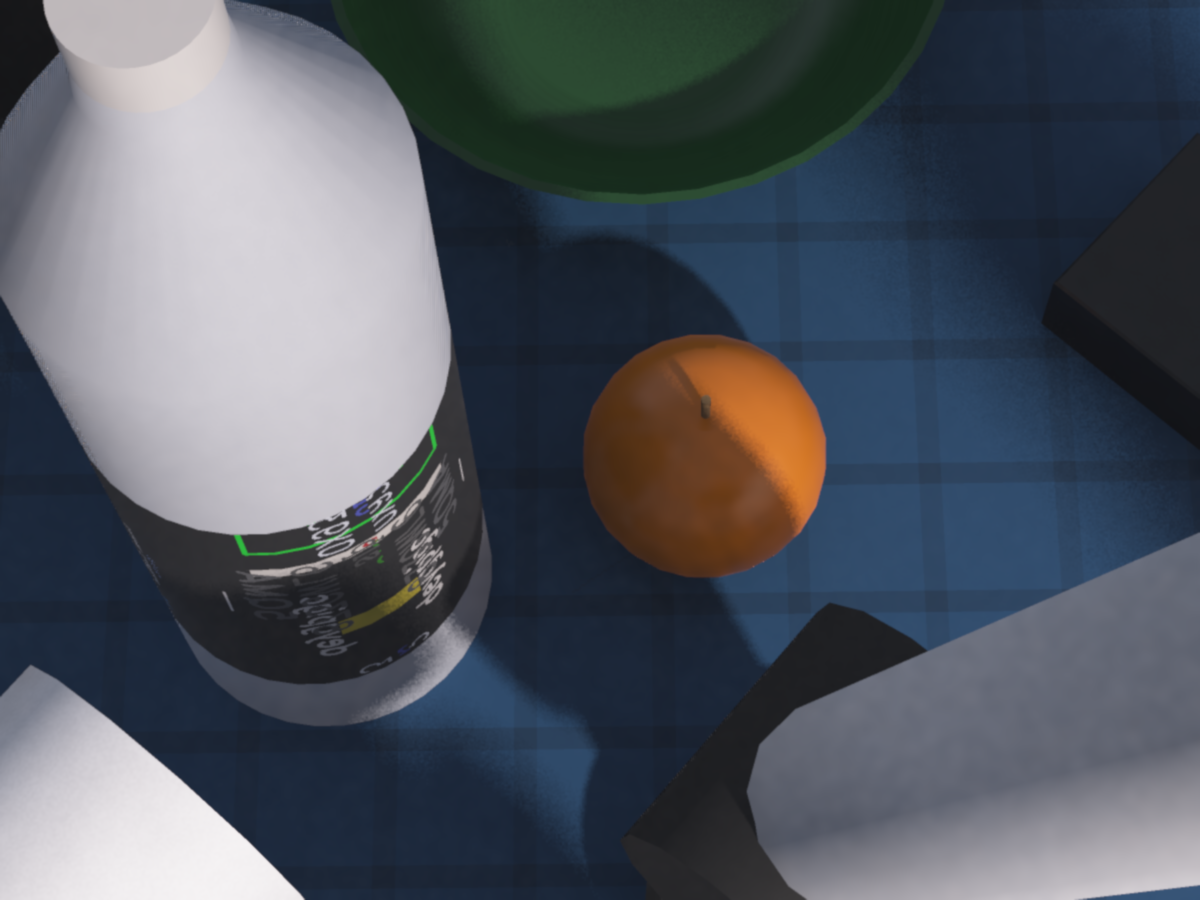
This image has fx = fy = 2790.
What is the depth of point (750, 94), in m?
0.816
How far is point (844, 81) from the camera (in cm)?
79.7
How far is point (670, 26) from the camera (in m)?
0.826
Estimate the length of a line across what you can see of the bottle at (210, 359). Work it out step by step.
Real size: about 8.7 cm
Edge pixels: (51, 389), (447, 316)
Size in pixels = sqrt((447 - 51)^2 + (389 - 316)^2) = 403 px
